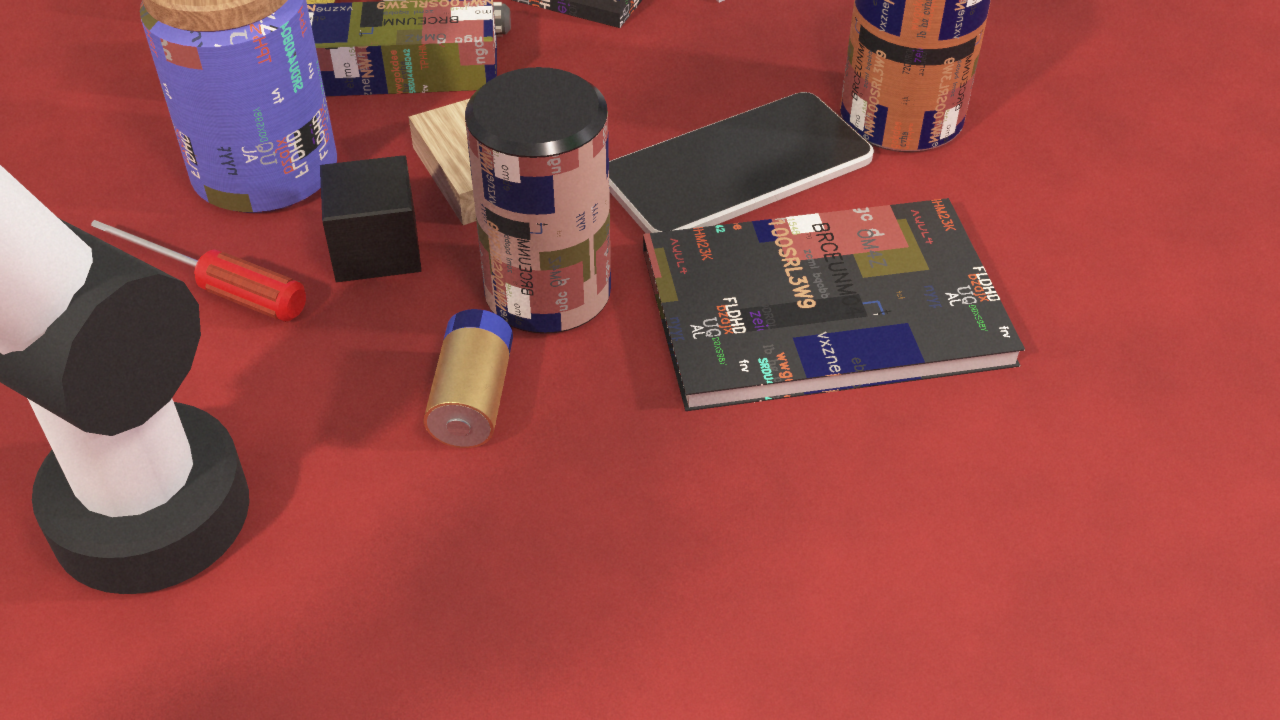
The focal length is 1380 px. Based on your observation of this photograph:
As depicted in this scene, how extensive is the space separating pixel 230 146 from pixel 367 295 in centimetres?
10.7

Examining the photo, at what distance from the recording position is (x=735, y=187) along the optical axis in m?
0.77

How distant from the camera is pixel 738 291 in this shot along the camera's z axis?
70.9cm

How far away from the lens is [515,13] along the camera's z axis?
905 mm

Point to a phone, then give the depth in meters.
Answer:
(736, 164), 0.786 meters

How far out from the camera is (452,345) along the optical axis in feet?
2.16

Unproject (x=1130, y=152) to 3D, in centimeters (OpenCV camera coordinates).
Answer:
(28.7, -12.1, 80.8)

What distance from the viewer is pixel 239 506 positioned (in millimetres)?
612

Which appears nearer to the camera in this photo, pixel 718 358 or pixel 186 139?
pixel 718 358

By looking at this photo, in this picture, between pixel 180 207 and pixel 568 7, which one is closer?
pixel 180 207

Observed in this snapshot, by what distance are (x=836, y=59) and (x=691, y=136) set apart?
0.13 metres

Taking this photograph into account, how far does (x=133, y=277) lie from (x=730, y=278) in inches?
12.34

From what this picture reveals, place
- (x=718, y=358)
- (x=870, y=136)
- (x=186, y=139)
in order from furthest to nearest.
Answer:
(x=870, y=136), (x=186, y=139), (x=718, y=358)

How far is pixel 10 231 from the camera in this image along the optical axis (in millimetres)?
461

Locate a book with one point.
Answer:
(825,303)

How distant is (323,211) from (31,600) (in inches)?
9.12

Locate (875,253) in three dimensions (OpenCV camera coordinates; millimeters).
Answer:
(124, -56, 729)

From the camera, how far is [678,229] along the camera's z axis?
749mm

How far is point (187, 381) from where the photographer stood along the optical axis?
68.3cm
